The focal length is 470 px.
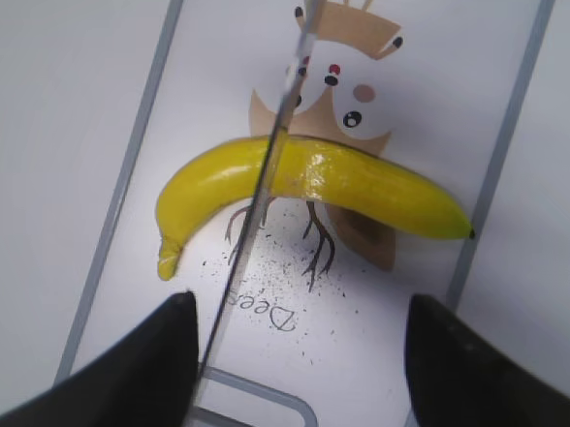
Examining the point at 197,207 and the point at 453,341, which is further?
the point at 197,207

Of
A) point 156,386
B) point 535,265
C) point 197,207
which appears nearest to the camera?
point 156,386

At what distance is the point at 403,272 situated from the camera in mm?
292

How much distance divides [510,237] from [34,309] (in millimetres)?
304

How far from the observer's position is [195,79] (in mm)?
292

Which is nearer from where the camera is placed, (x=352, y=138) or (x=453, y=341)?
(x=453, y=341)

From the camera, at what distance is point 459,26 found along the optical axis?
0.281 m

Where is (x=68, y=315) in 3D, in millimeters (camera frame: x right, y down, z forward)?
(-139, 65, 312)

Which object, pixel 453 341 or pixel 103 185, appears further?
pixel 103 185

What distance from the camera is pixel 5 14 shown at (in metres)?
0.302

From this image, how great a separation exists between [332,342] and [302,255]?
0.057 meters

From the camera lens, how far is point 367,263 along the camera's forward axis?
0.292 m

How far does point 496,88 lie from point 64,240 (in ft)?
0.932

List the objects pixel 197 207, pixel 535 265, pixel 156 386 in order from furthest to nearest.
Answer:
pixel 535 265, pixel 197 207, pixel 156 386

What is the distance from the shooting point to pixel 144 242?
30.1cm

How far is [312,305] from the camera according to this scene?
0.296m

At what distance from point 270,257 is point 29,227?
0.156 m

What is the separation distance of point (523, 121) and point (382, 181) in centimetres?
10.1

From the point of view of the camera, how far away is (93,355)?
309mm

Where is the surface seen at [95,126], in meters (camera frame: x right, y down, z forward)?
(-0.119, -0.055, 0.303)

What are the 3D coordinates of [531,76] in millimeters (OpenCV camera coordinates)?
(147, -82, 282)

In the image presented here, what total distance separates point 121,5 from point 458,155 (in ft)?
0.741

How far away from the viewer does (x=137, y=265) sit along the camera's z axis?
0.302 meters
